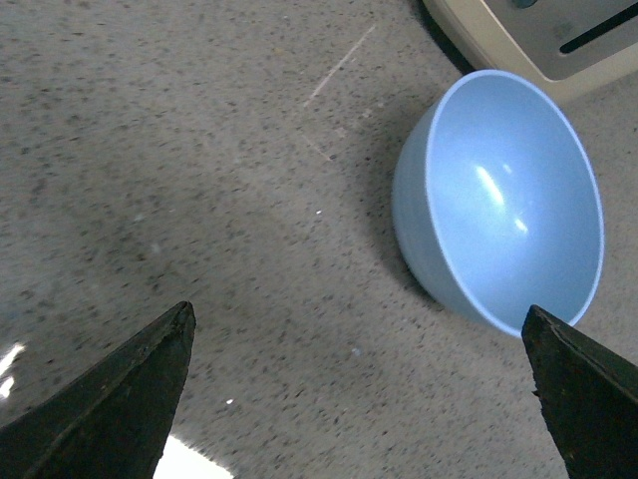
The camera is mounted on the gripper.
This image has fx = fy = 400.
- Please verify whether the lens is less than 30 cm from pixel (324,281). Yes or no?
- Yes.
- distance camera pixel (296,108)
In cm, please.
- 20.7 cm.
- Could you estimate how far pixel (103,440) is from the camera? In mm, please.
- 66 mm.
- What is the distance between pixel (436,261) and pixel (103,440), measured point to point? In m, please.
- 0.138 m.
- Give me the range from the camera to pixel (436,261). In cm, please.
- 17.1 cm.
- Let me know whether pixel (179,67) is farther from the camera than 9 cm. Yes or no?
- Yes.
